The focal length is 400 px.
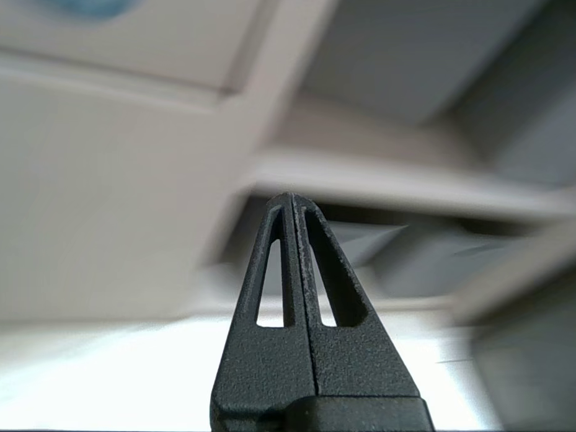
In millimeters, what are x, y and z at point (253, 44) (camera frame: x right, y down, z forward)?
(-34, -160, 378)

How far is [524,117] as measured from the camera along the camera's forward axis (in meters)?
0.706

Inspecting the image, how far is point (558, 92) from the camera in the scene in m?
0.655

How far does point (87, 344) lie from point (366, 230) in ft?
1.812

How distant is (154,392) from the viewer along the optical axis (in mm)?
713

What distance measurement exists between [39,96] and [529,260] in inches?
38.74

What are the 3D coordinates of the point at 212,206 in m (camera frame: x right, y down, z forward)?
(-0.103, -0.013, 0.537)

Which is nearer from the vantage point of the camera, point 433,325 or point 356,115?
point 356,115

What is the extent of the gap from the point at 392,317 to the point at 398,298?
60mm

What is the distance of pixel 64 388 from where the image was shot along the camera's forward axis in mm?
657

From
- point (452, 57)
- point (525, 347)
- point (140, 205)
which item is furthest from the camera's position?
point (525, 347)

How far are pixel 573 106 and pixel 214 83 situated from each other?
564mm

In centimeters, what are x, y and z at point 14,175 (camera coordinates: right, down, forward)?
(-29.7, -4.4, 41.3)

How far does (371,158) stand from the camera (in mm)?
673

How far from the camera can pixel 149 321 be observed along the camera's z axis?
0.753m

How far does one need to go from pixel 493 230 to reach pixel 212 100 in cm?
77.9

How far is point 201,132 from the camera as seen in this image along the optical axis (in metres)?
0.437

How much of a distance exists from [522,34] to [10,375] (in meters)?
1.037

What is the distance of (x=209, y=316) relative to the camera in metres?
0.822

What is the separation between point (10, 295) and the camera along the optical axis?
1.900 ft

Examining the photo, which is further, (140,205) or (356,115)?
(356,115)

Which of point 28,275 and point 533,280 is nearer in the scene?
point 28,275

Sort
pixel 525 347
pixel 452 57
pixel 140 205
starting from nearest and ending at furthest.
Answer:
pixel 140 205, pixel 452 57, pixel 525 347
